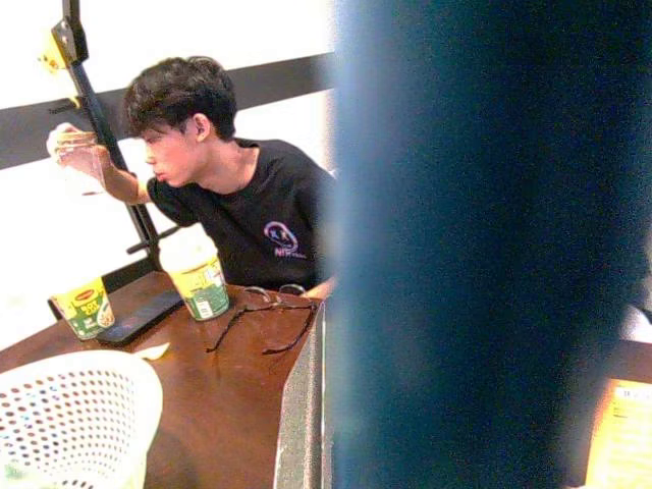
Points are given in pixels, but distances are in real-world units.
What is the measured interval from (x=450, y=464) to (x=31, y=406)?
56.9 cm

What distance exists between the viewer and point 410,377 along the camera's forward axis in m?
0.06

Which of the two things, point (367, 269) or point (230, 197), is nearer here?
point (367, 269)

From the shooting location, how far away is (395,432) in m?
0.07

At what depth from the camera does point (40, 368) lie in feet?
1.58

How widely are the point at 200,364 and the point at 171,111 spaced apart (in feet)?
1.44

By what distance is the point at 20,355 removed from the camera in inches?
29.48

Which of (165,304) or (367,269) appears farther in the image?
(165,304)

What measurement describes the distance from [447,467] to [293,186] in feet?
2.65

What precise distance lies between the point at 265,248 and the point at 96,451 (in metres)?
0.50

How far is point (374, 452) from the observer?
0.221 ft

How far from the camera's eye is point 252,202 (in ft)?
2.83

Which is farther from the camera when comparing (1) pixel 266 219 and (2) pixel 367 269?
(1) pixel 266 219

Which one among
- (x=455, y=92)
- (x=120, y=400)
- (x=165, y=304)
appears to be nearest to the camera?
(x=455, y=92)

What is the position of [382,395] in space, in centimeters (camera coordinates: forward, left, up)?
(6.6, -1.0, -2.5)

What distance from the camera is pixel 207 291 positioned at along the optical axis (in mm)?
679

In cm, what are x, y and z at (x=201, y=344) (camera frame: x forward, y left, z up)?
(62.9, 18.5, -16.2)

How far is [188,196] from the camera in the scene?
2.959 ft

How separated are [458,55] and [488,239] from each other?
0.03 m

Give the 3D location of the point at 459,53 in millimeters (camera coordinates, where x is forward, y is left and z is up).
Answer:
(54, -18, 24)

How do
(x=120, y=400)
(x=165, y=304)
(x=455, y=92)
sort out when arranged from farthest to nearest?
1. (x=165, y=304)
2. (x=120, y=400)
3. (x=455, y=92)

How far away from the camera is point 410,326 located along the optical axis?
62 millimetres
